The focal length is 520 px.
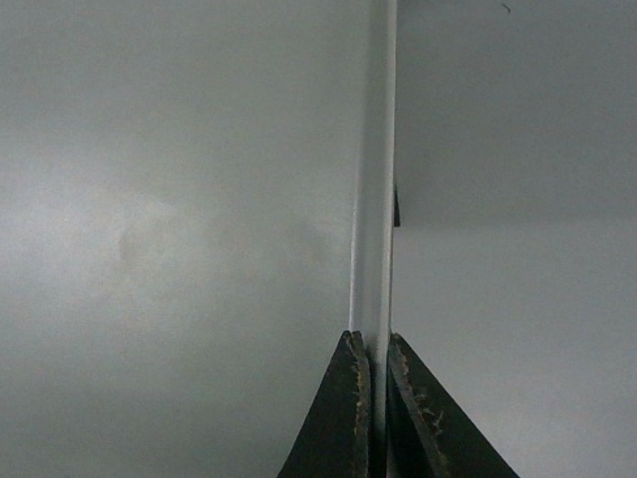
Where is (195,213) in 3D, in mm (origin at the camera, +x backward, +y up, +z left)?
(-124, 6, 29)

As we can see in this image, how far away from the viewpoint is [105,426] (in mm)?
113

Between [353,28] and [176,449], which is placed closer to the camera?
[176,449]

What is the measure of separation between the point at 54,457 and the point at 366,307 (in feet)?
0.250

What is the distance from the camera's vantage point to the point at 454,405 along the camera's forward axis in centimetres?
7.7

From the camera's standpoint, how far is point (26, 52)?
6.07 inches

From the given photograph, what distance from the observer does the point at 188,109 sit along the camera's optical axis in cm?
13.4

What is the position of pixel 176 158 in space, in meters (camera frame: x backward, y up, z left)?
(-0.130, 0.020, 0.035)

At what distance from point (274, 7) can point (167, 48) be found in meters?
0.031

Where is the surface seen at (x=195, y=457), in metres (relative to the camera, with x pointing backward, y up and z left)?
(-0.107, -0.045, 0.025)

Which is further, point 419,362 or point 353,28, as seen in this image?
point 353,28

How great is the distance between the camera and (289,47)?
0.134 metres

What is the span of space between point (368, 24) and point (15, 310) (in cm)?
11.3

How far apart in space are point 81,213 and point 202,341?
1.89 inches

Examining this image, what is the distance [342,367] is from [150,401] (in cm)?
5.1

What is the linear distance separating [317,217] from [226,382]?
4.0 centimetres

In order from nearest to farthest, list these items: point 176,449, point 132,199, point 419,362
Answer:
point 419,362
point 176,449
point 132,199

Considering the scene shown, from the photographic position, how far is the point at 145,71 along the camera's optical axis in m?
0.141

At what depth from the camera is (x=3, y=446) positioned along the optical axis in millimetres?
118

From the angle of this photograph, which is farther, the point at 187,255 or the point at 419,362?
the point at 187,255

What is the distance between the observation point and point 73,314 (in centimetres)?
12.3

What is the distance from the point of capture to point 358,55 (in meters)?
0.129

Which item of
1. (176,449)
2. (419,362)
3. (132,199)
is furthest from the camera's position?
(132,199)
